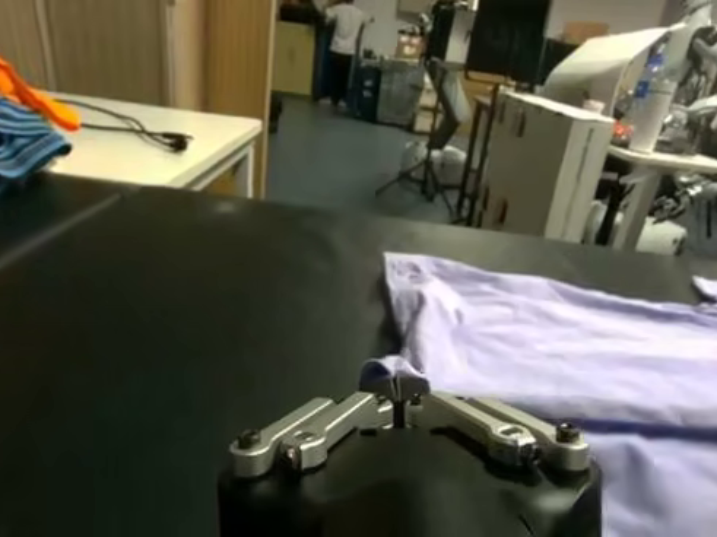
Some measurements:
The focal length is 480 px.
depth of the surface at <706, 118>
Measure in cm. The camera is 248.9cm from the surface at <706, 118>.
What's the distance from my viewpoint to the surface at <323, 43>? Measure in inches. The surface at <323, 43> sits about 277.5in away.
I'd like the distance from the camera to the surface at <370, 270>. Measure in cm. Close to 45.7cm.
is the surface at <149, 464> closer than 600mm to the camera yes
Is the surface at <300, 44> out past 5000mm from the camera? yes
